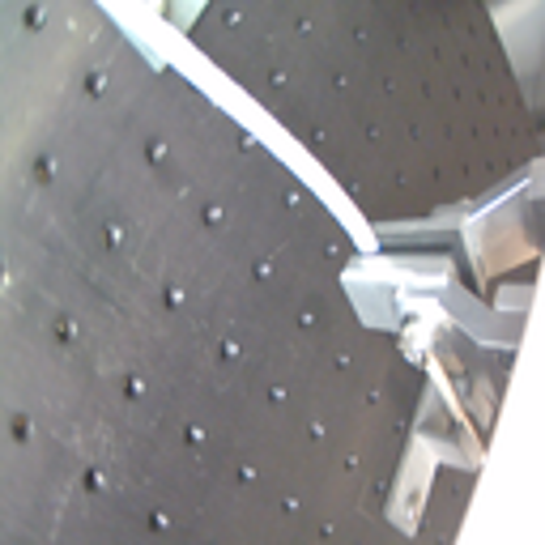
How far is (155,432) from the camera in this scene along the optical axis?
0.131 metres

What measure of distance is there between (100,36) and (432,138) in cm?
17.0

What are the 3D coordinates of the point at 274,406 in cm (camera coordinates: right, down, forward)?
(0.2, 3.7, 15.9)

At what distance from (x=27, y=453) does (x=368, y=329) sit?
0.137 m

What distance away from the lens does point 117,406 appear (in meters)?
0.124

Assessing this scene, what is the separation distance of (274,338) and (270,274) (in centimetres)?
1.7

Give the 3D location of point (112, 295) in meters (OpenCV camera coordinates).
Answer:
(-0.045, 0.005, 0.124)

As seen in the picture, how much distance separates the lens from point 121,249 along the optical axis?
126 mm

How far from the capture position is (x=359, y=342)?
0.609ft

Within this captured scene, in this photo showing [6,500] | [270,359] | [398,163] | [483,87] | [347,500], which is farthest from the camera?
[483,87]

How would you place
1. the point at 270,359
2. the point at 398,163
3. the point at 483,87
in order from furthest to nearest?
the point at 483,87 > the point at 398,163 > the point at 270,359

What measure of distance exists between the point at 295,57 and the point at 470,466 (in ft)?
0.543

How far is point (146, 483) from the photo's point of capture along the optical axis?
5.08 inches

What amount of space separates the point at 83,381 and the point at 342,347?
0.338 feet

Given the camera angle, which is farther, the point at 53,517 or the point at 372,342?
the point at 372,342

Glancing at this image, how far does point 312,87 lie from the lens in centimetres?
17.1

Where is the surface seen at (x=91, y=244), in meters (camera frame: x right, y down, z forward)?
(-0.050, -0.006, 0.120)

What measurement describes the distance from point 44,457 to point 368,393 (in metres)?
0.134

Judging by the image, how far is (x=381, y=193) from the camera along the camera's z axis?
195mm

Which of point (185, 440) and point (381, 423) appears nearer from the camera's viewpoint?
point (185, 440)

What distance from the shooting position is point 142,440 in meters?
0.129

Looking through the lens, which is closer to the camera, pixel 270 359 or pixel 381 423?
pixel 270 359

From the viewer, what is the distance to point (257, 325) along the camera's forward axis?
0.506 feet
